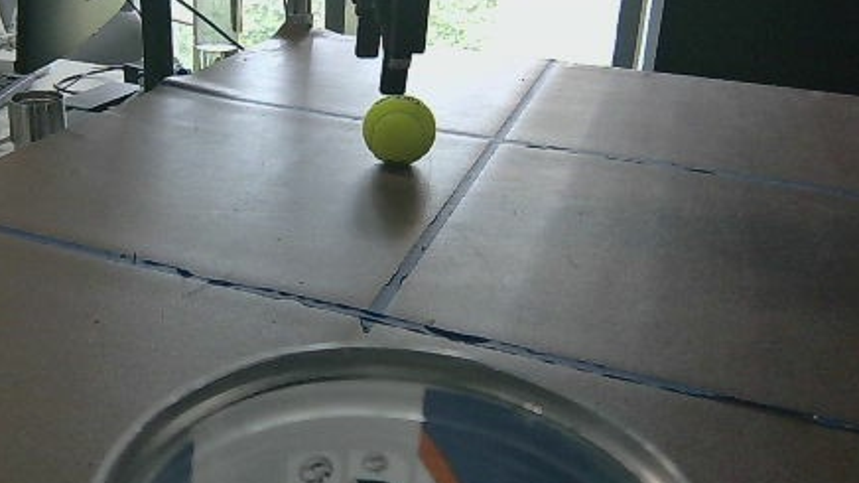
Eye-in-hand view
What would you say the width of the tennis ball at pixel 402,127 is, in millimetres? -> 66
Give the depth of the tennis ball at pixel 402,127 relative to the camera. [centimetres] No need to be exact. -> 82
